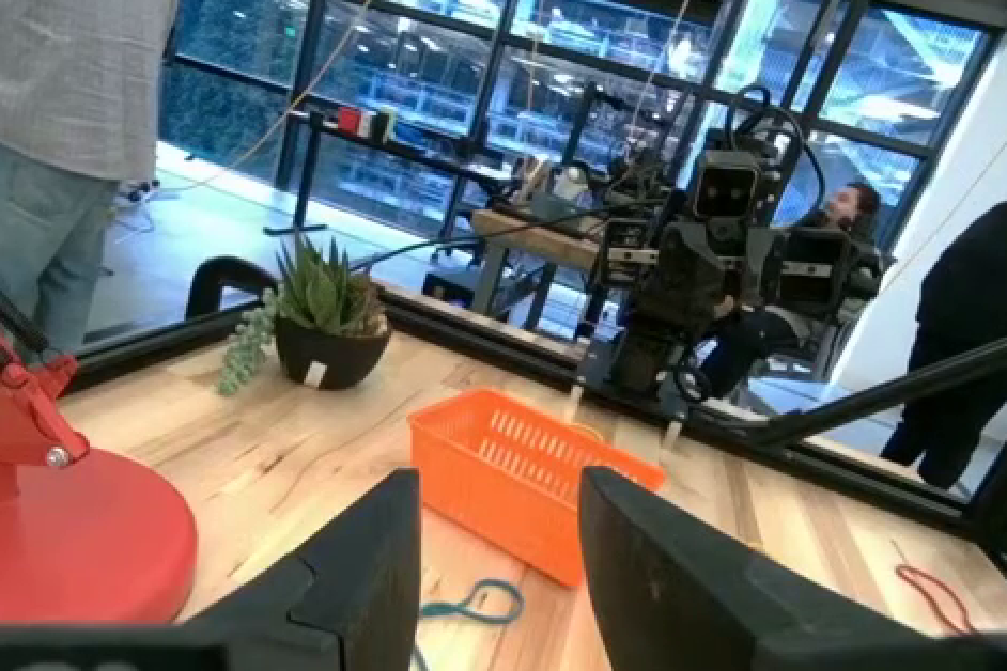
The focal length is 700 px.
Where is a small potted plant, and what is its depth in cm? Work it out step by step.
Location: (323, 321)
Edges: (261, 308), (368, 371)
Apparent size = sqrt((368 - 261)^2 + (371 - 308)^2) = 124 px
Physical size: about 10.3 cm
Distance = focal length * physical size / apparent size = 700 * 10.3 / 124 = 58.1 cm
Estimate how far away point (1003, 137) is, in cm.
331.1
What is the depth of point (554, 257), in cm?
220.6
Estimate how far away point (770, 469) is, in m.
0.705
